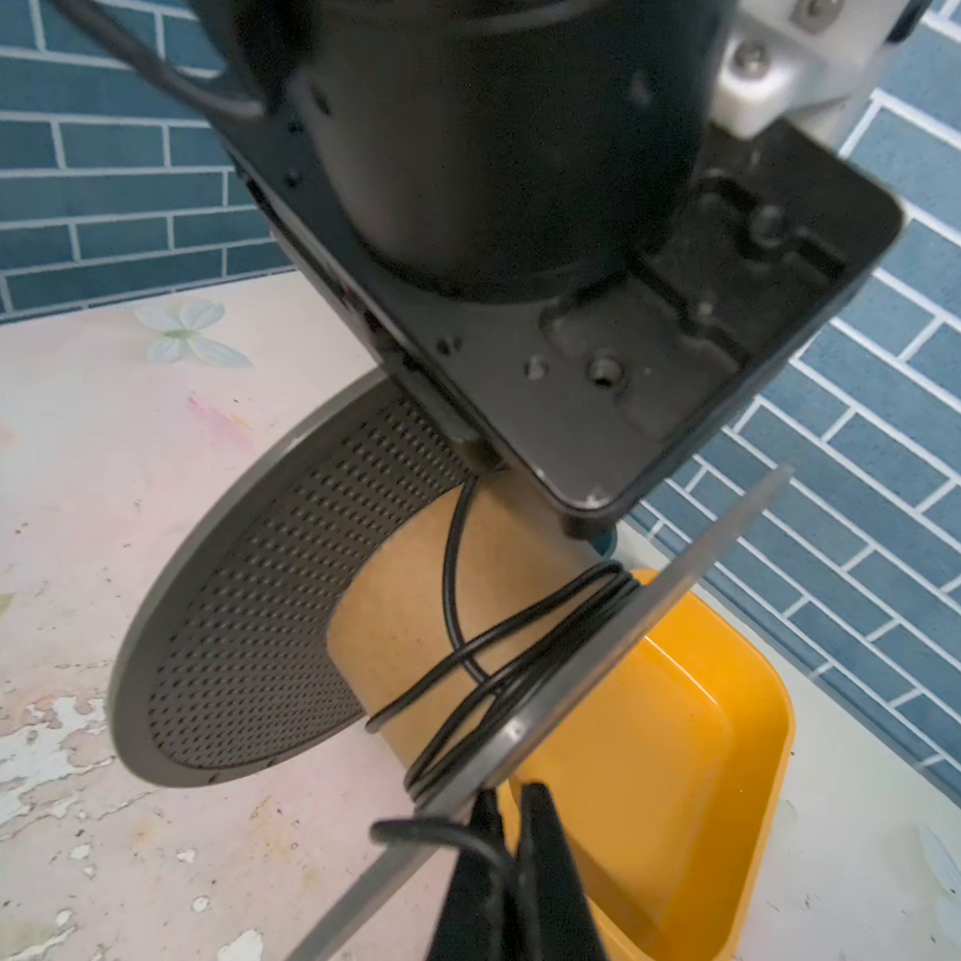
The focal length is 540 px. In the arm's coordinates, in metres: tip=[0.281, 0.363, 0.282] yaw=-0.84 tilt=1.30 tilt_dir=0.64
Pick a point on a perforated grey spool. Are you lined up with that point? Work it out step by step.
Perforated grey spool: at (228, 695)
Spot straight below the gripper: below the picture
Gap right in the picture ≈ -0.059 m
Gap up in the picture ≈ 0.042 m
Picture right, in the arm's axes = (cos(yaw), sin(yaw)) = (cos(-0.84), sin(-0.84)) = (0.667, -0.745)
Picture up, in the arm's axes = (-sin(yaw), cos(yaw)) = (0.745, 0.667)
Move = gap right * picture right + gap up * picture up = -0.059 * (0.667, -0.745) + 0.042 * (0.745, 0.667) = (-0.008, 0.072) m
Target = tip + move = (0.281, 0.363) + (-0.008, 0.072) = (0.273, 0.435) m
Distance to move = sqrt((-0.008)^2 + 0.072^2) = 0.072 m
Lined up (within 0.02 m)? 0.072 >= 0.02, so no
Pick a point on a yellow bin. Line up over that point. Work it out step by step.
Yellow bin: at (661, 765)
Spot straight below the gripper: below the picture
Gap right in the picture ≈ 0.222 m
Gap up in the picture ≈ 0.138 m
Picture right, in the arm's axes = (cos(yaw), sin(yaw)) = (cos(-0.84), sin(-0.84)) = (0.667, -0.745)
Picture up, in the arm's axes = (-sin(yaw), cos(yaw)) = (0.745, 0.667)
Move = gap right * picture right + gap up * picture up = 0.222 * (0.667, -0.745) + 0.138 * (0.745, 0.667) = (0.251, -0.073) m
Target = tip + move = (0.281, 0.363) + (0.251, -0.073) = (0.532, 0.290) m
Distance to move = sqrt(0.251^2 + (-0.073)^2) = 0.261 m
Lined up already (within 0.02 m)? 0.261 >= 0.02, so no
